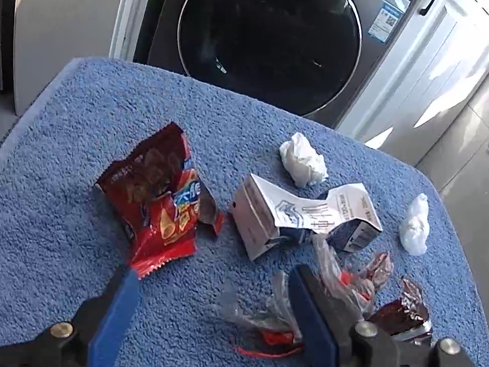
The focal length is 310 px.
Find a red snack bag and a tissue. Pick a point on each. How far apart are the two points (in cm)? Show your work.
Red snack bag: pixel (152, 187), depth ≈ 18.3 cm
Tissue: pixel (302, 162), depth ≈ 28.3 cm
Offset across the image ≈ 12.4 cm
Depth offset = 28.3 - 18.3 = 10.0 cm
Straight-line distance = √(offset across the image² + depth offset²) = √(12.4² + 10.0²) = 15.9 cm
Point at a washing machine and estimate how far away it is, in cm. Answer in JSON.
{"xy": [286, 4], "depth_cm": 63.5}
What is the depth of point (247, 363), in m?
0.169
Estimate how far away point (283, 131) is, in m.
0.357
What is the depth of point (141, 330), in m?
0.163
